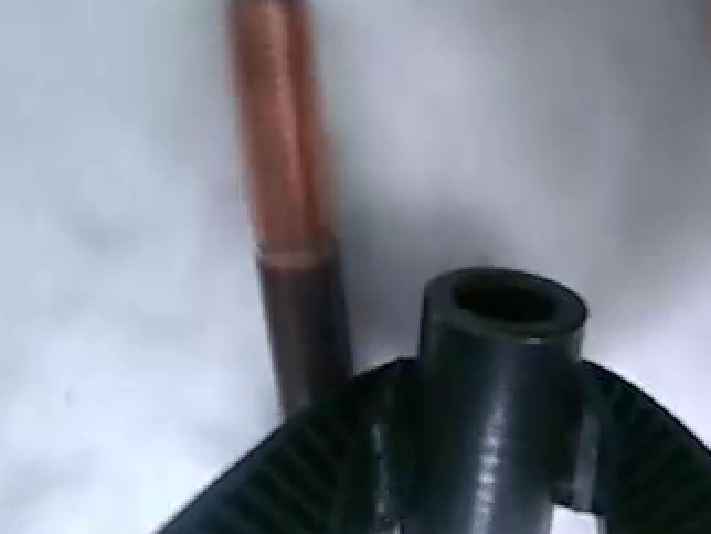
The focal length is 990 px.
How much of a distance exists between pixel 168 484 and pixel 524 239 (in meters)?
0.062

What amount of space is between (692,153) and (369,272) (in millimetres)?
42

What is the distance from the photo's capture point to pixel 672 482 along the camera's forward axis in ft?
0.332

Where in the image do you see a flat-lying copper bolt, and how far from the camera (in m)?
(285, 166), 0.115 m

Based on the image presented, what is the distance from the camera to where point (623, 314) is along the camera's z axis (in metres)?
0.123

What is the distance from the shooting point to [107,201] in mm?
127

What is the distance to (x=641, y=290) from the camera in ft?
0.396

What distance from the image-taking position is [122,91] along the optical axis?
12.1cm

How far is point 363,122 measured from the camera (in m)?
0.118

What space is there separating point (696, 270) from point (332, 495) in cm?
5.2

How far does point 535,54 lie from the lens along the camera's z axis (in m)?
0.111

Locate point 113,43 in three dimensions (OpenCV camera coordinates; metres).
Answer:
(-0.027, -0.025, 0.119)

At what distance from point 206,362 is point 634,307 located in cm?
5.6

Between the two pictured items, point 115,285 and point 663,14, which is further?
point 115,285

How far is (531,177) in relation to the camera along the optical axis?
117 mm

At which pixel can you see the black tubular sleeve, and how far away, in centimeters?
(495, 451), 11.2 centimeters

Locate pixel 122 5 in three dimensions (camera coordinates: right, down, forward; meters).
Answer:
(-0.025, -0.029, 0.117)
